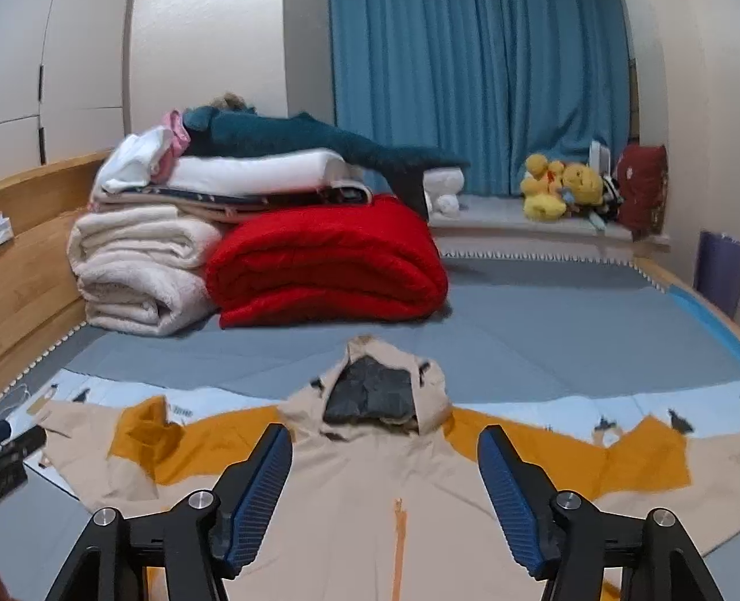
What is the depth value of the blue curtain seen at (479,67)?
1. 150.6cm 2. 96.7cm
1
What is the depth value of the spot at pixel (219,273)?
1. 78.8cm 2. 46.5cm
1
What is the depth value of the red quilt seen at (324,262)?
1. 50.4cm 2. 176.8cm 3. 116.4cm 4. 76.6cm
4
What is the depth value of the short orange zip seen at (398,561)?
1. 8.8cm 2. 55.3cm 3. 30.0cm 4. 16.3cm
3
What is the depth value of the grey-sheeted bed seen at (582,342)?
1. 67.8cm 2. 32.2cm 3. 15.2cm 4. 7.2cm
1
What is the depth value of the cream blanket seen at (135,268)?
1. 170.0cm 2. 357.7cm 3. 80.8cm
3
